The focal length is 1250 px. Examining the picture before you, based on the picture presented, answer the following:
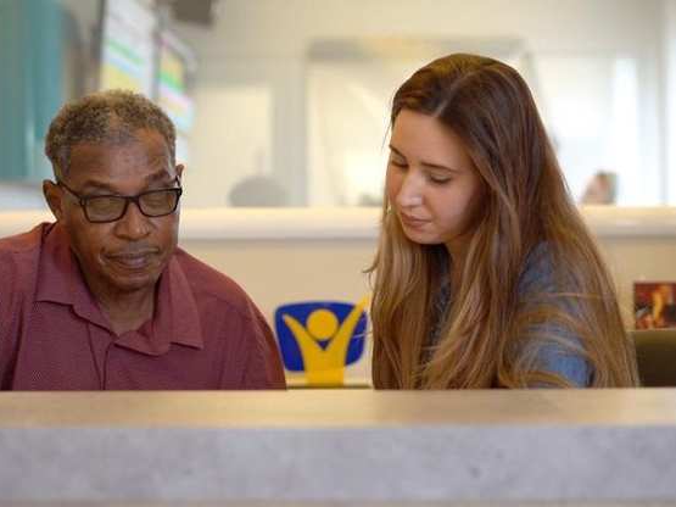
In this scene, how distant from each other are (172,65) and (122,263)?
2292mm

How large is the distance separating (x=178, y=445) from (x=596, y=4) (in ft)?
11.2

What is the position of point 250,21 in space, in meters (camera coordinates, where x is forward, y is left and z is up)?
(4.03, 0.28, 0.75)

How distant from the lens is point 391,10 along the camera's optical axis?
4114mm

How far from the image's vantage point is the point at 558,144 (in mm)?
4015

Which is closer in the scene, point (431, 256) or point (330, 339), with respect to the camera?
point (431, 256)

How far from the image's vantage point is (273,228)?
325 centimetres

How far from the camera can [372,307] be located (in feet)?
6.69

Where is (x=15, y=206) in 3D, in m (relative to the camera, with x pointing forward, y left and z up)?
(3.46, 0.90, 0.13)

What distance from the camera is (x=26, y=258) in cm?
194

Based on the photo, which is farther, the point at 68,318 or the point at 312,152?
the point at 312,152

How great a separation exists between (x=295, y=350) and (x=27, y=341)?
4.10 ft

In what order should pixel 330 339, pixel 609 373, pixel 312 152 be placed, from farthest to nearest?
pixel 312 152 → pixel 330 339 → pixel 609 373

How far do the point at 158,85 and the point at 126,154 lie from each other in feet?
7.30

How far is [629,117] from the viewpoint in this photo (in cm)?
403

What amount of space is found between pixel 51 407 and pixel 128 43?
10.7 feet

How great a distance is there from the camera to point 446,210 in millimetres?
1798

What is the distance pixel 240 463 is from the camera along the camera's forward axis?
851 mm

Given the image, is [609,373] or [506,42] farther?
[506,42]

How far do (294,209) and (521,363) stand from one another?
68.0 inches

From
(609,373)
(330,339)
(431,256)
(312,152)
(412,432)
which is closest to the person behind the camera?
(412,432)

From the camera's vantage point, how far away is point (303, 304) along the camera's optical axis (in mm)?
3110

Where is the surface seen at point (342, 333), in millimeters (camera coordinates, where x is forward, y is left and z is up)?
(3081, -12, -197)
